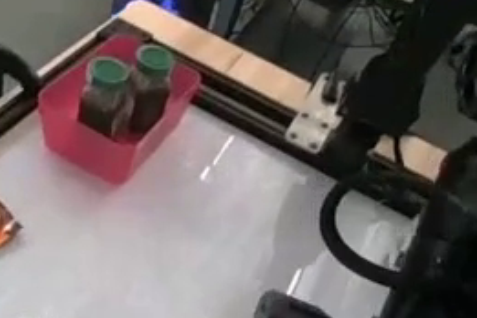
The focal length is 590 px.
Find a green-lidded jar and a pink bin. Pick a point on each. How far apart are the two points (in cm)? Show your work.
Green-lidded jar: pixel (105, 99), depth ≈ 64.2 cm
Pink bin: pixel (105, 158), depth ≈ 66.2 cm
Difference in the image plane ≈ 6.0 cm
Depth difference = 66.2 - 64.2 = 2.0 cm
Total distance = √(difference in the image plane² + depth difference²) = √(6.0² + 2.0²) = 6.3 cm
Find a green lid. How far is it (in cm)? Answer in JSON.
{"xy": [154, 57], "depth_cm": 66.8}
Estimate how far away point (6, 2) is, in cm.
236.4
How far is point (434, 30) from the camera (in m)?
0.582
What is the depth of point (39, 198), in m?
0.646
